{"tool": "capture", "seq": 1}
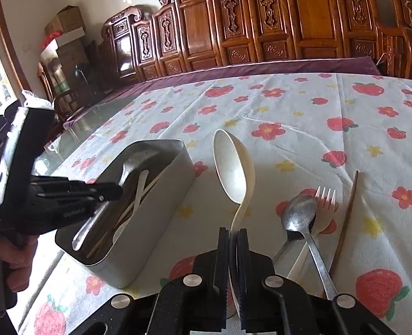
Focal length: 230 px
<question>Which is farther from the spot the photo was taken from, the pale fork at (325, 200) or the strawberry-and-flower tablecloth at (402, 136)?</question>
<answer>the strawberry-and-flower tablecloth</answer>
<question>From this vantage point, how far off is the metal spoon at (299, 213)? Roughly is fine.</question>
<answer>~8 in</answer>
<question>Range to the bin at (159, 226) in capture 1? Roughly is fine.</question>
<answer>~10 in</answer>
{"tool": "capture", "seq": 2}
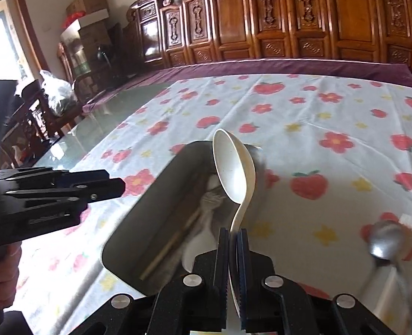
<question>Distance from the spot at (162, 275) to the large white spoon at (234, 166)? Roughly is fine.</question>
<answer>~6 in</answer>
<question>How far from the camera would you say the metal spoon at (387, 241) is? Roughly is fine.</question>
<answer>~7 in</answer>
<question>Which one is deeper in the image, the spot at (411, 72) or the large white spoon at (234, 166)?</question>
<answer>the spot at (411, 72)</answer>
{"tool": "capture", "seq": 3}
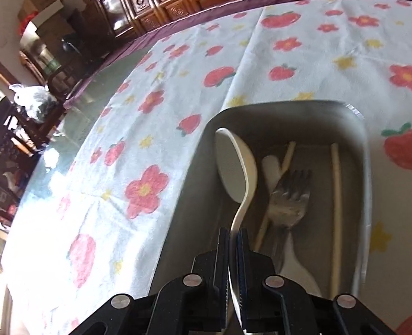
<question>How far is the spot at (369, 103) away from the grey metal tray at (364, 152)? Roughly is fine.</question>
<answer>~4 in</answer>
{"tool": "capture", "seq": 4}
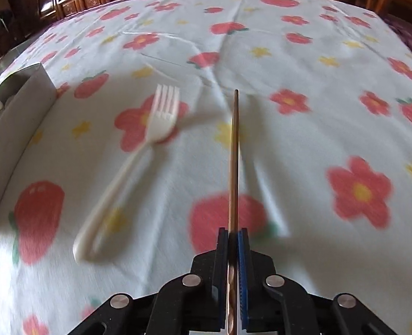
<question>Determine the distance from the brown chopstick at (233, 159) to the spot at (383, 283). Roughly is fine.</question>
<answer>~5 in</answer>
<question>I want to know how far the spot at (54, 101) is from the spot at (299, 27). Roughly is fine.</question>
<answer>~14 in</answer>
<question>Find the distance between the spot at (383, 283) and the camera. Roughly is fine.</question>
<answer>~4 in</answer>
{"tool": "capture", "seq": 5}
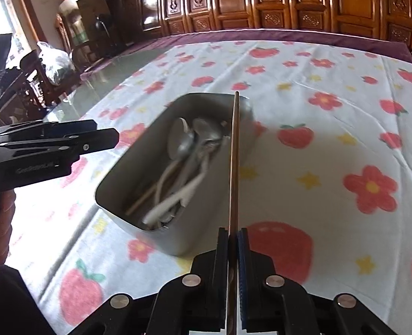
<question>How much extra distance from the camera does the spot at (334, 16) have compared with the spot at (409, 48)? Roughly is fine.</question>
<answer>~7 in</answer>
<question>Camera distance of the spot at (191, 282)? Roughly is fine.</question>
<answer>~3 in</answer>
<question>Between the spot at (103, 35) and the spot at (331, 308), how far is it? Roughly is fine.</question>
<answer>~83 in</answer>
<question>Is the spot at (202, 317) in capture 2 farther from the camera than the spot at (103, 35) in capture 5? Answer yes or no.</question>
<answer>no</answer>
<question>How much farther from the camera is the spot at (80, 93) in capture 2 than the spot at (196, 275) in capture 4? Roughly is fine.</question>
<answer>58 in</answer>
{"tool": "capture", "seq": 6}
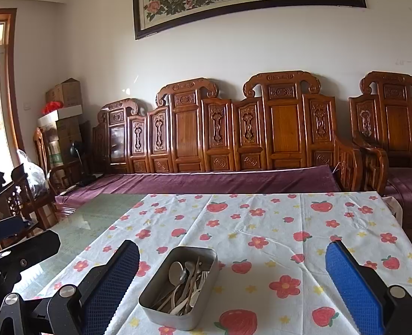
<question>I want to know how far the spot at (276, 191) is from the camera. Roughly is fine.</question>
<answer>~45 in</answer>
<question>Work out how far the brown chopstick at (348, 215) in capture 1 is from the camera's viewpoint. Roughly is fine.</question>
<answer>~8 in</answer>
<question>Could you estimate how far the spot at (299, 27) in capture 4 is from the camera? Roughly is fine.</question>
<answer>~11 in</answer>
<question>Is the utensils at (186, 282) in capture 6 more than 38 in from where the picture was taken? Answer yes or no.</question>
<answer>no</answer>
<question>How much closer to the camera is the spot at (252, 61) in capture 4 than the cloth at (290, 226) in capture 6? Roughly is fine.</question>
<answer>16 in</answer>
